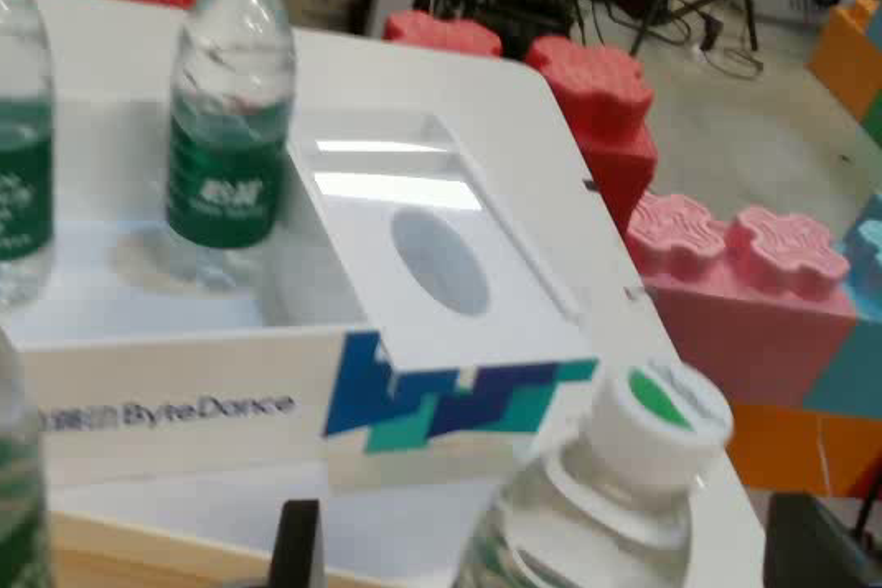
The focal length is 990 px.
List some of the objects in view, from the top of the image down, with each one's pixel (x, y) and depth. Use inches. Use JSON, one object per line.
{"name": "red plastic block", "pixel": [409, 27], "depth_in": 38.8}
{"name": "orange plastic block", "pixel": [844, 60], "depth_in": 96.9}
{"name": "pink plastic block", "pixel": [602, 91], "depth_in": 38.1}
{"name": "red plastic block", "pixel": [604, 98], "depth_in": 38.1}
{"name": "pink plastic block", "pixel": [755, 303], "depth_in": 44.2}
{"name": "orange plastic block", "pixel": [772, 448], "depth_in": 51.2}

